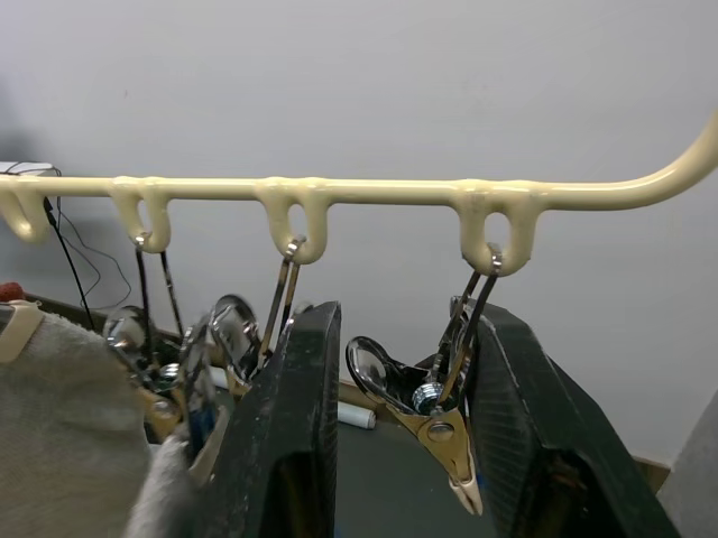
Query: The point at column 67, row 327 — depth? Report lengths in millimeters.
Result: About 130mm
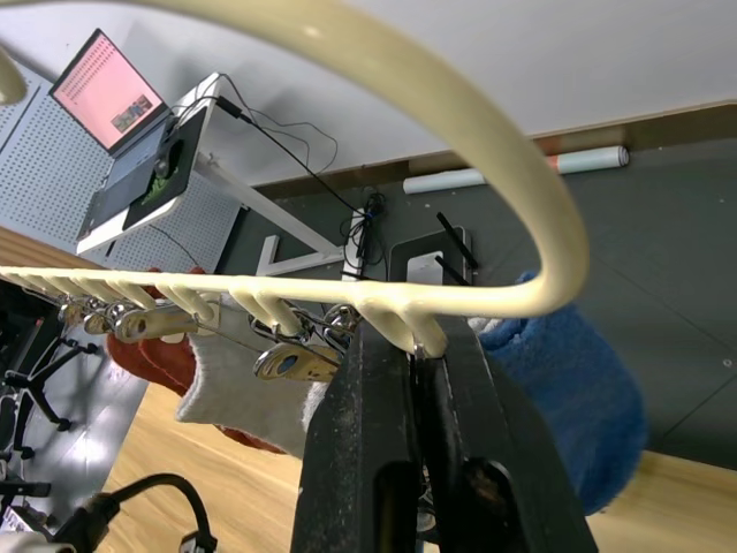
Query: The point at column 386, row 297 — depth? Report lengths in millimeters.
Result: About 71mm
